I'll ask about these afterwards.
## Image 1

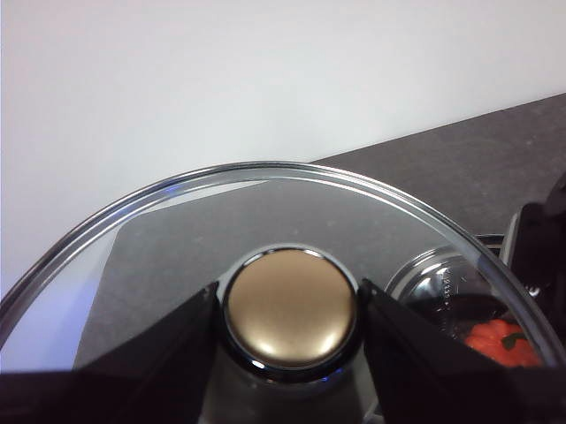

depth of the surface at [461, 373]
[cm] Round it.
approx. 7 cm
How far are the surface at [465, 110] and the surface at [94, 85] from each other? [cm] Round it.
approx. 72 cm
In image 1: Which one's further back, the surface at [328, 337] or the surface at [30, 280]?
the surface at [30, 280]
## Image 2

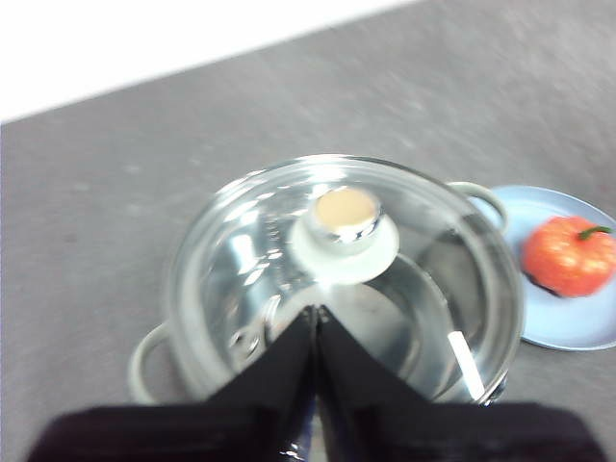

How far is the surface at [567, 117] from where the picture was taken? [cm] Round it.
approx. 62 cm
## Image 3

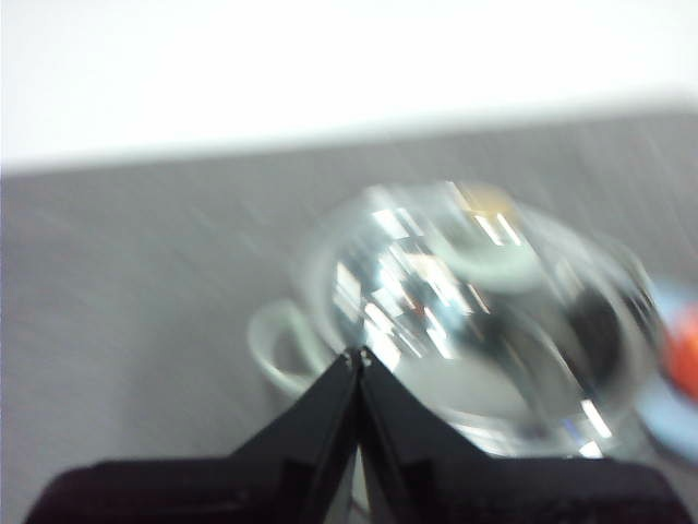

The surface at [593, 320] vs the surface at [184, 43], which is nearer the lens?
the surface at [593, 320]
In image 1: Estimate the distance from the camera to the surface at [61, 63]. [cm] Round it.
approx. 69 cm
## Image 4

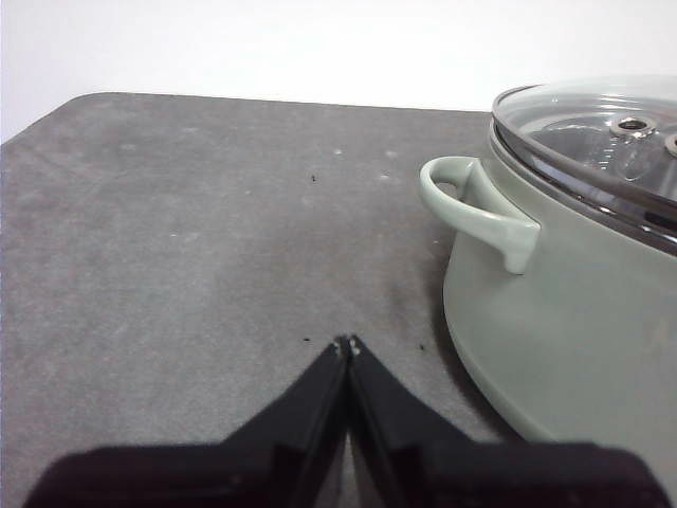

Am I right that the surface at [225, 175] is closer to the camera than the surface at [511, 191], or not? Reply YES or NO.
NO
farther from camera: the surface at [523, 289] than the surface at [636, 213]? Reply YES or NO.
YES
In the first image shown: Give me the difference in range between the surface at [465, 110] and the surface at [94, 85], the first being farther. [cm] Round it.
approx. 12 cm
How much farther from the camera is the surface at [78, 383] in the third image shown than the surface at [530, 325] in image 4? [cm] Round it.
23 cm
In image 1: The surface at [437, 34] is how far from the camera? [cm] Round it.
approx. 73 cm
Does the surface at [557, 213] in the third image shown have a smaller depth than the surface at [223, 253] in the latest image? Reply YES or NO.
NO
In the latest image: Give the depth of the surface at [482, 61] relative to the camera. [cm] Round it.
approx. 72 cm
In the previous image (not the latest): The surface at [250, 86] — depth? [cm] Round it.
approx. 76 cm
